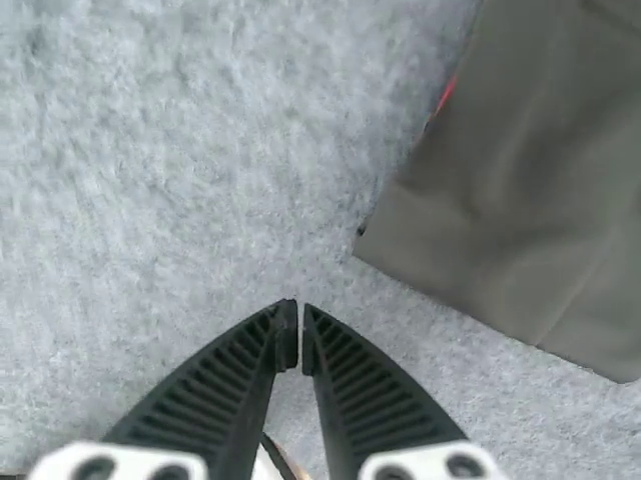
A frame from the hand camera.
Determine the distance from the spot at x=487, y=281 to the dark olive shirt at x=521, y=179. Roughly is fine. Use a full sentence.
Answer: The distance separating the spot at x=487, y=281 and the dark olive shirt at x=521, y=179 is roughly 5 cm.
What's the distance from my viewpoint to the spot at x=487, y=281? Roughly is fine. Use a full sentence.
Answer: By my estimate, the spot at x=487, y=281 is 22 cm from the camera.
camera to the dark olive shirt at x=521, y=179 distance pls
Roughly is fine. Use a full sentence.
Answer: Along the camera's viewing axis, the dark olive shirt at x=521, y=179 is 21 cm out.
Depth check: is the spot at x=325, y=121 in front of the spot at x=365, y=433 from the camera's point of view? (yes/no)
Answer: No.
